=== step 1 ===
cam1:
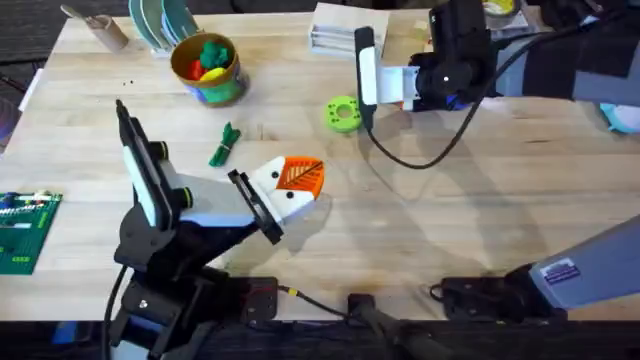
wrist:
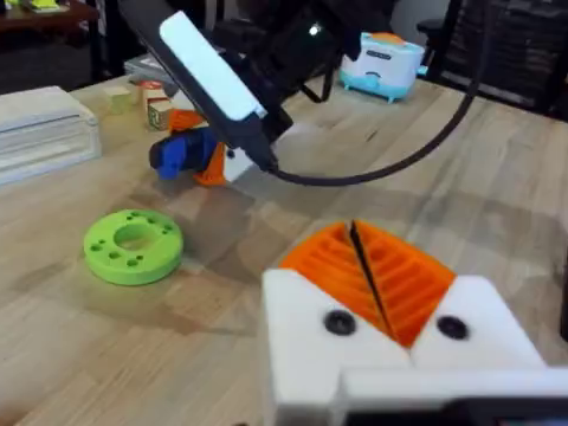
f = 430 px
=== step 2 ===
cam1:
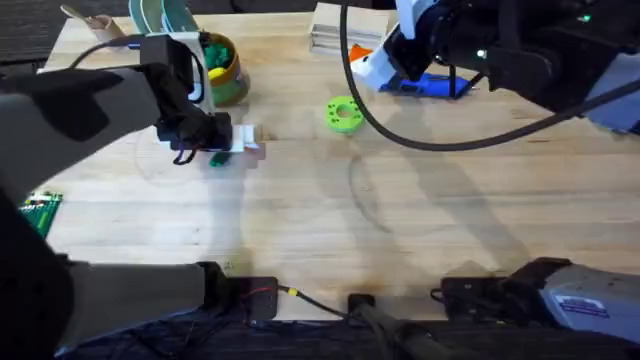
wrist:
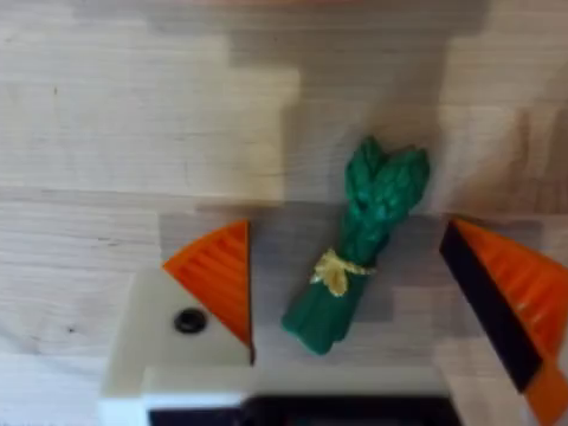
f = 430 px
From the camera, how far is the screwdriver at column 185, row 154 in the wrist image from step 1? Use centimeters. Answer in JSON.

{"estimate_cm": 46.2}

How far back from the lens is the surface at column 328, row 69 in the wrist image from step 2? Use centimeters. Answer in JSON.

{"estimate_cm": 18.2}

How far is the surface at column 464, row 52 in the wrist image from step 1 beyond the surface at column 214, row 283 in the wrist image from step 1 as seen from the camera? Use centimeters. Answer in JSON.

{"estimate_cm": 136.1}

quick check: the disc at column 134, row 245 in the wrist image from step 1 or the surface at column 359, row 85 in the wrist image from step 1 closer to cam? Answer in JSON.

{"estimate": "disc at column 134, row 245 in the wrist image from step 1"}

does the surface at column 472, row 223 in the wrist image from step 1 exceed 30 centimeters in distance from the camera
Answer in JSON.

{"estimate": true}

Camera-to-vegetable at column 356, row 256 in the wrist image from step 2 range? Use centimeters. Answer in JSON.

{"estimate_cm": 18.7}

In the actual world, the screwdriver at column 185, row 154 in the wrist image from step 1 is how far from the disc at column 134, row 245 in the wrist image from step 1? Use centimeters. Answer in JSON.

{"estimate_cm": 12.0}

